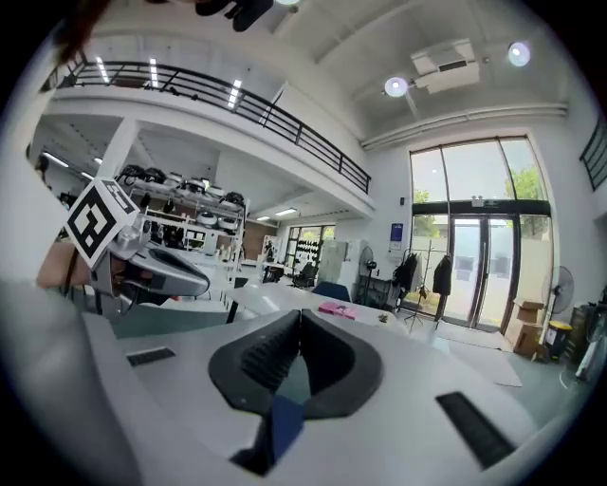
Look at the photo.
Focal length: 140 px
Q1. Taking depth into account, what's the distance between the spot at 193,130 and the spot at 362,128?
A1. 4.76 m

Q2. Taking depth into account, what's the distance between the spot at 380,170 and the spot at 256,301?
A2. 4.93 m

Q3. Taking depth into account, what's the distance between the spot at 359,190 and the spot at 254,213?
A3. 4.57 m

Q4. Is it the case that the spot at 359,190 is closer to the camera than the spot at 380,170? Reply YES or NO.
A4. YES

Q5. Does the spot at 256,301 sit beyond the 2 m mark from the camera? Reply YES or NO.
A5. NO

